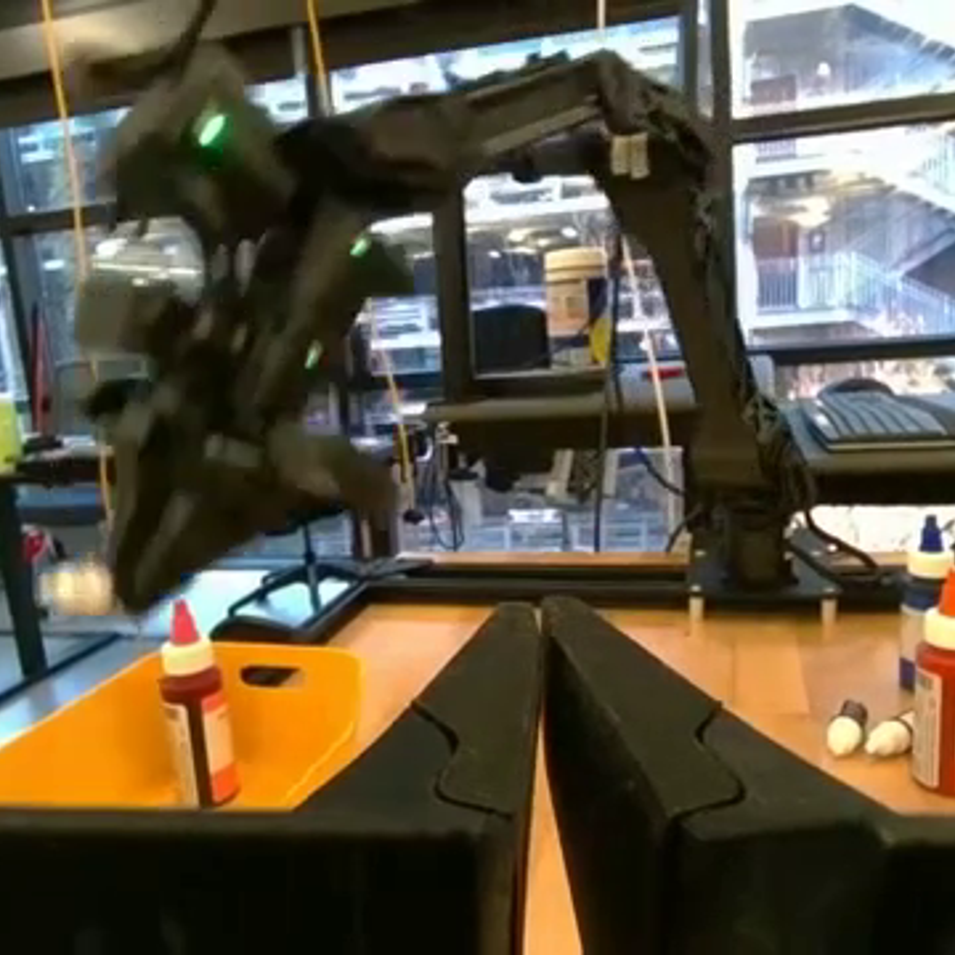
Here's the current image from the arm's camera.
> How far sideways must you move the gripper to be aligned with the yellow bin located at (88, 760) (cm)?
left by 21.2 centimeters
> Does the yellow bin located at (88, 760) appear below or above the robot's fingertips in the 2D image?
below
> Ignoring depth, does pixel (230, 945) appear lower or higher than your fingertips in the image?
lower
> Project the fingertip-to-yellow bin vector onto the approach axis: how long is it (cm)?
28.2 centimeters
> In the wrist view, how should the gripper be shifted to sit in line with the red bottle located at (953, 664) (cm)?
right by 23.9 centimeters, down by 17.9 centimeters
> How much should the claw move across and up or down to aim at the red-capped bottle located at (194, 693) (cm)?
left by 16.2 centimeters, down by 21.8 centimeters
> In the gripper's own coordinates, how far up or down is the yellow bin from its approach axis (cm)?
down by 23.9 centimeters
